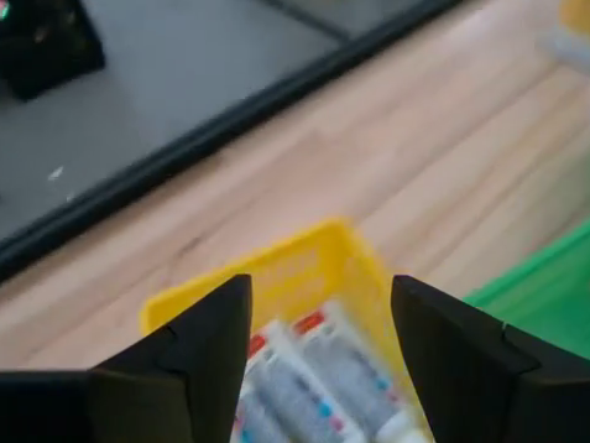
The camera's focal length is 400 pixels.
Say the depth of the yellow bin located at (297,267).
Answer:
Its depth is about 22 cm.
